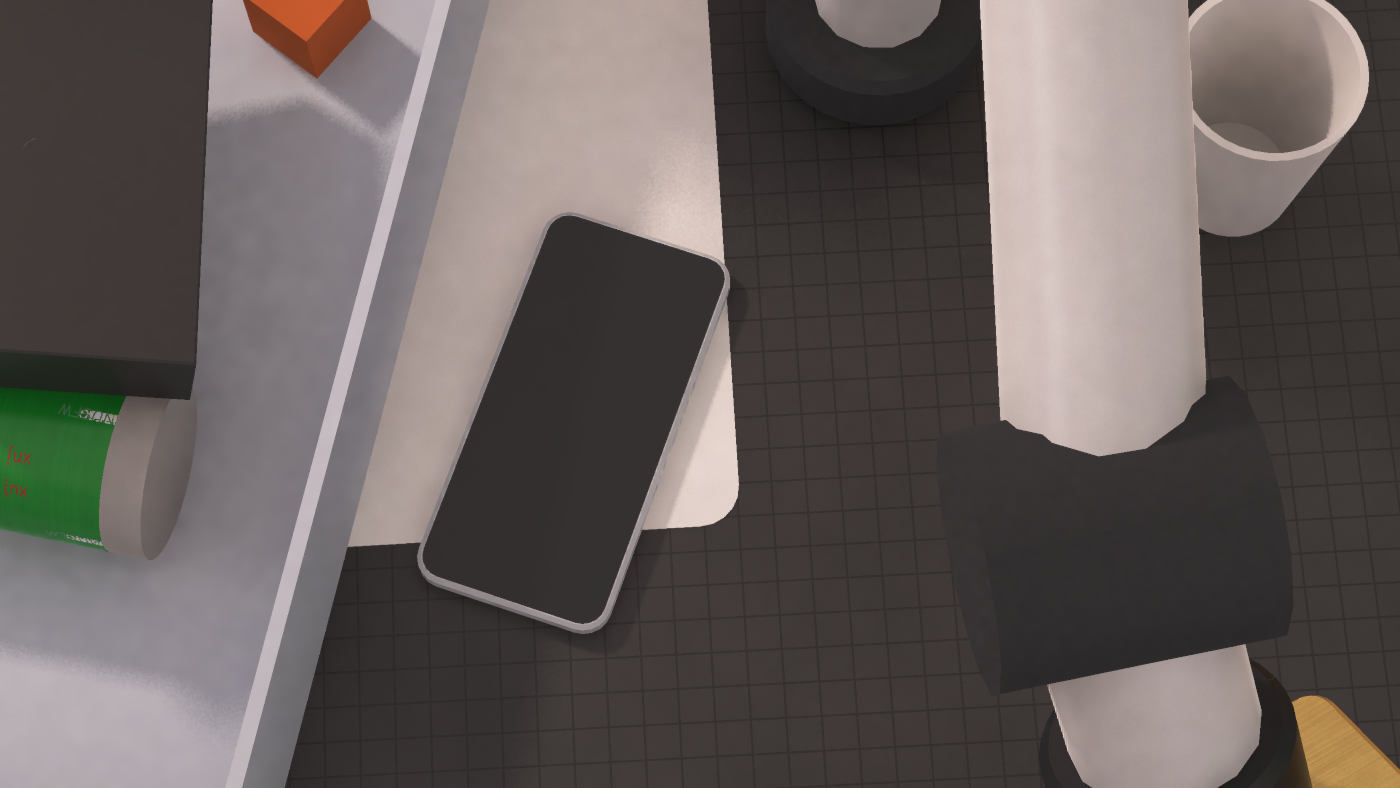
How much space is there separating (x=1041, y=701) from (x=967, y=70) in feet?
0.801

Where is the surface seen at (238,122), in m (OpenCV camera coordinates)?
(-0.177, -0.104, 1.193)

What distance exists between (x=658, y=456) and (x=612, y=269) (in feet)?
0.248

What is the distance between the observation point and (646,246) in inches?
46.04

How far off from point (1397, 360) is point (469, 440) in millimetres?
346

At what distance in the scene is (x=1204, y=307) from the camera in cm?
116.9

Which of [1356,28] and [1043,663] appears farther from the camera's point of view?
[1356,28]

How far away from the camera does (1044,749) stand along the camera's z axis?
2.599ft

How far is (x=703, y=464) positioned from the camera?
114.9 centimetres

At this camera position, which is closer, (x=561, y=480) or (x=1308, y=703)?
(x=1308, y=703)

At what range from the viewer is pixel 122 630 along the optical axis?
3.698 feet

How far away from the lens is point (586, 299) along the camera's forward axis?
3.814 ft

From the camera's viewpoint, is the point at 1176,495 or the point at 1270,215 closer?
the point at 1176,495

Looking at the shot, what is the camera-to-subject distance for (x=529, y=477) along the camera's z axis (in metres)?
1.140

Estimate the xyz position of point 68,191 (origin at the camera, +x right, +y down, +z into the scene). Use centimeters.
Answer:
(-22.0, -7.0, 108.5)

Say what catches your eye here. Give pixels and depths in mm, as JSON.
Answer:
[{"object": "cup", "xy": [1268, 103], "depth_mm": 1170}]

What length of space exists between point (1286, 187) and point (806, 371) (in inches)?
7.40

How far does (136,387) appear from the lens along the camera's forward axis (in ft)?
3.559
